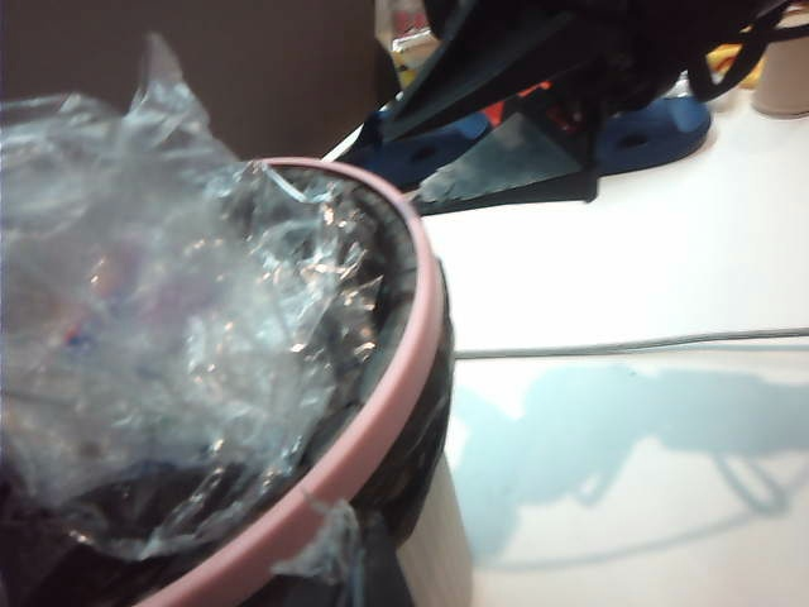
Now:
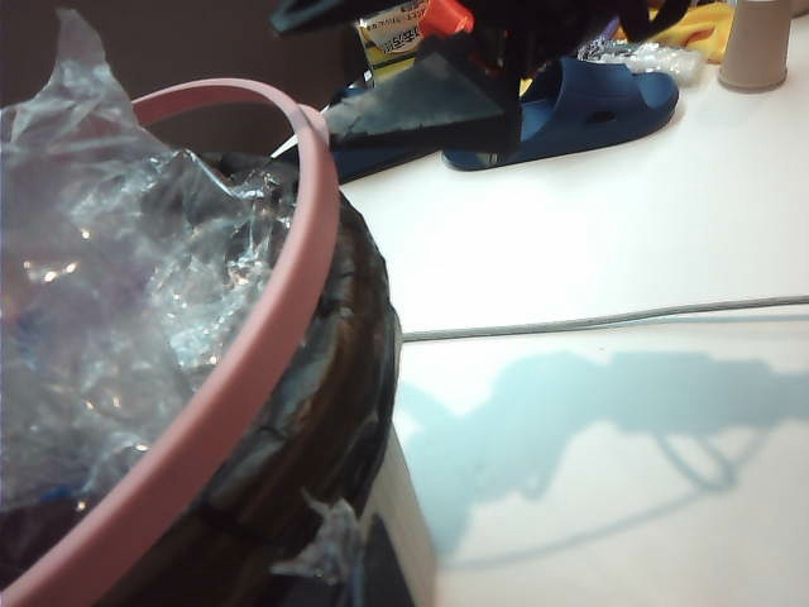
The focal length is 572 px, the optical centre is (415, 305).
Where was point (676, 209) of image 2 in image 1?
[711, 231]
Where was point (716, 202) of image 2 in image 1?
[751, 226]
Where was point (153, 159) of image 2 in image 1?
[229, 169]
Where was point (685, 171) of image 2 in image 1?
[720, 194]
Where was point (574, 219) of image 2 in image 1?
[607, 239]
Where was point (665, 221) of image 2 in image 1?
[699, 243]
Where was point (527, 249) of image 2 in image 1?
[560, 267]
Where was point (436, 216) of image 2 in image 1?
[469, 233]
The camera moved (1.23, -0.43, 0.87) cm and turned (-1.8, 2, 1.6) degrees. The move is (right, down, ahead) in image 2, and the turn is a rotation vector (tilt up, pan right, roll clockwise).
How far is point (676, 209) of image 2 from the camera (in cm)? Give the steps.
Match in image 1: (711, 231)
Lens distortion: small
Without the rotation = (711, 231) rotated by (1.8, -2, -1.6) degrees = (685, 206)
Parallax in x = 685 - 676 = 9 px, too small to triangulate
Depth by eye ≈ 56.9 cm
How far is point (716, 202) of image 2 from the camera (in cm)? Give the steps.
Match in image 1: (751, 226)
Lens distortion: small
Without the rotation = (751, 226) rotated by (1.8, -2, -1.6) degrees = (724, 200)
Parallax in x = 724 - 716 = 8 px, too small to triangulate
Depth by eye ≈ 56.2 cm
